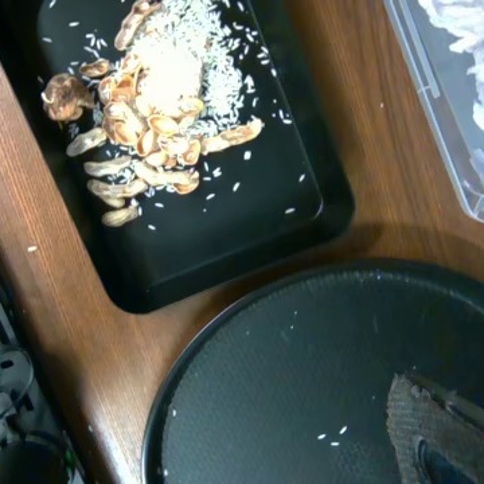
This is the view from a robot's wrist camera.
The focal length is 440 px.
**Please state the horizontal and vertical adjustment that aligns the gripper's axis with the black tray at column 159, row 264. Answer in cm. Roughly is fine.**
It's 2 cm to the left and 10 cm down in the gripper's frame.

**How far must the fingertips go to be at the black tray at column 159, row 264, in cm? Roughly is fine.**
26 cm from the fingertips.

